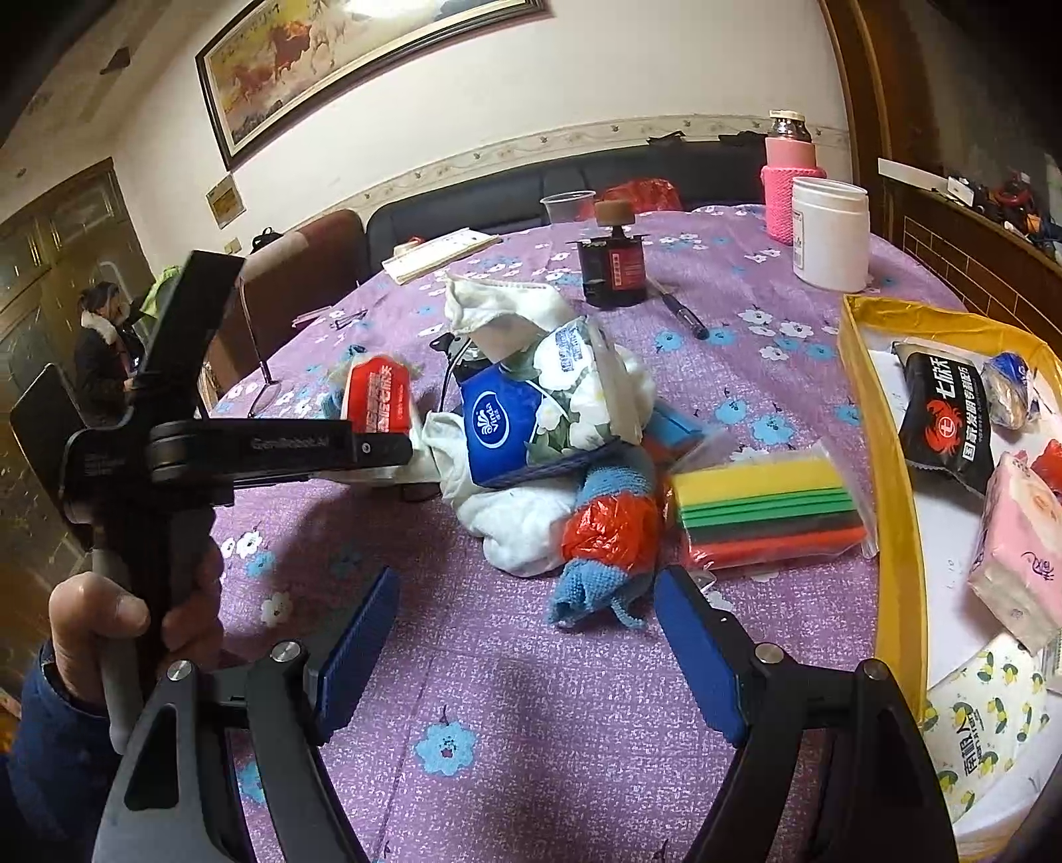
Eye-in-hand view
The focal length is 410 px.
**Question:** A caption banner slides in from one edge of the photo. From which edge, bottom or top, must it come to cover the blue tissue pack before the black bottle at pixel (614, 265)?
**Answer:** bottom

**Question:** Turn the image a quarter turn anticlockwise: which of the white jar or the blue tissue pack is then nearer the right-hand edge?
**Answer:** the blue tissue pack

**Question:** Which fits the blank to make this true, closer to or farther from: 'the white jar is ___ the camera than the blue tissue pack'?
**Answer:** farther from

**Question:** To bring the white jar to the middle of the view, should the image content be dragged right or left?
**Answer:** left

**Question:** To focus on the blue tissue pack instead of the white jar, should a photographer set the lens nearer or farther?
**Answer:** nearer

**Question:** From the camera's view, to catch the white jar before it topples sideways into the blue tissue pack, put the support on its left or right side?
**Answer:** left

